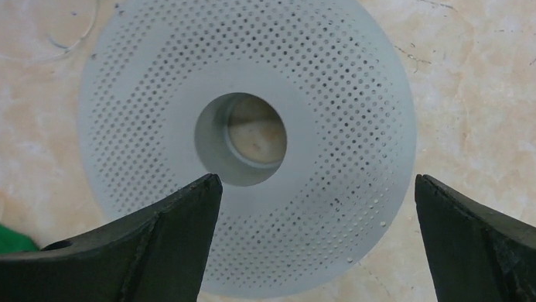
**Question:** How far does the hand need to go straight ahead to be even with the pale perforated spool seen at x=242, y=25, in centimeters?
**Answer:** Looks like 8.3 cm.

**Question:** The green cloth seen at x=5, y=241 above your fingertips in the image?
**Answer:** No.

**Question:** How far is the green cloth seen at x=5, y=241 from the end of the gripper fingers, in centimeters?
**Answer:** 29.5 cm.

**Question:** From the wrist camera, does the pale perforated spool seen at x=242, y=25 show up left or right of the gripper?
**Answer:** That's left.

